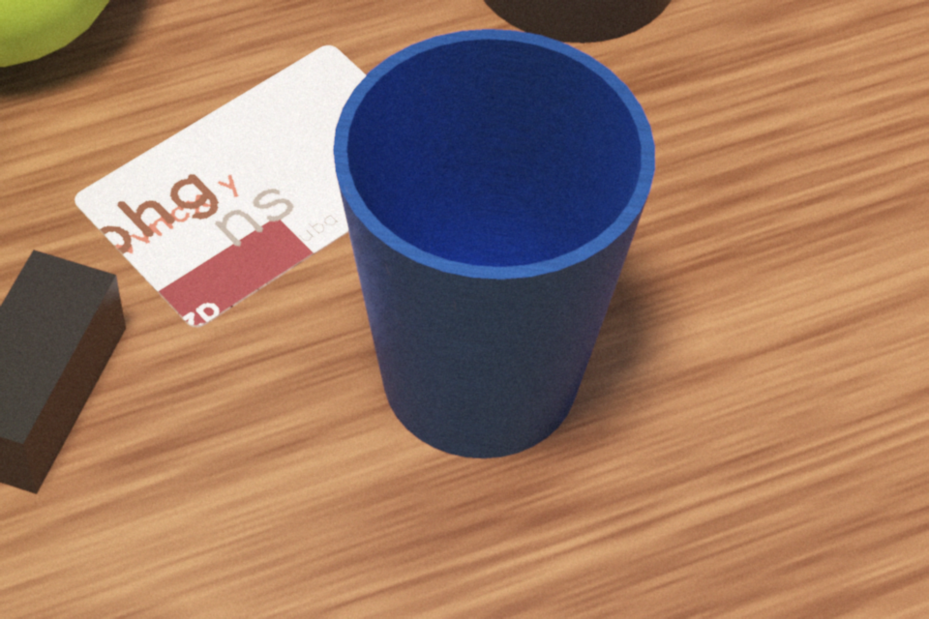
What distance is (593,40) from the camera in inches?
23.02

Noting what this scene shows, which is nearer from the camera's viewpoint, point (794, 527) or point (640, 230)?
point (794, 527)

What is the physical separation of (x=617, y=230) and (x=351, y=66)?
16.1 centimetres

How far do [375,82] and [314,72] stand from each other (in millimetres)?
119

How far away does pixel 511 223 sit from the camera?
20.04 inches

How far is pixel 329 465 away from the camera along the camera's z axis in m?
0.504

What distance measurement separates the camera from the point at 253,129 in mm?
563

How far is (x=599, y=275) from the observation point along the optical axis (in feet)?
1.462

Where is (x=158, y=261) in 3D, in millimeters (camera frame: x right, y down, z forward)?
(-78, -12, 537)

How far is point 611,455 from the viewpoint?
50.8 cm

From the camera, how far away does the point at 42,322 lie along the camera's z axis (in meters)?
0.498

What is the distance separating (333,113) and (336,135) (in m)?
0.118

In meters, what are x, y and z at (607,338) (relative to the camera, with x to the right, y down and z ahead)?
(0.036, 0.007, 0.528)

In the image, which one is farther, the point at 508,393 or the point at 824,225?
the point at 824,225

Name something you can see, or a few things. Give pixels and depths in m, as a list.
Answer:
- block (51, 359): 0.493 m
- card (233, 191): 0.551 m

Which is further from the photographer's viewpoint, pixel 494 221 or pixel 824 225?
pixel 824 225

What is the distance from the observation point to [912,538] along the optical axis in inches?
19.59

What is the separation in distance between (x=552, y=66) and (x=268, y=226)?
108 millimetres
